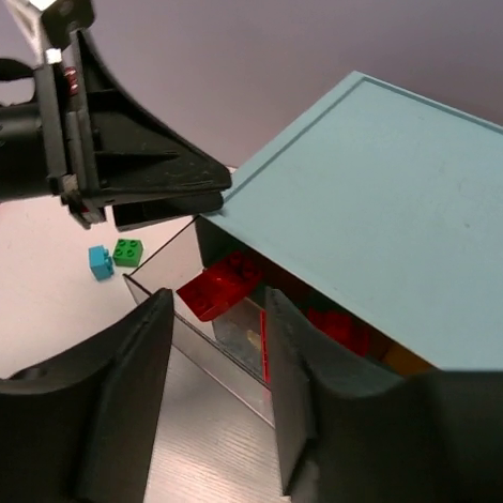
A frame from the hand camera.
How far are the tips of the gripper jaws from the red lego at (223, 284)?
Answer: 18.6 centimetres
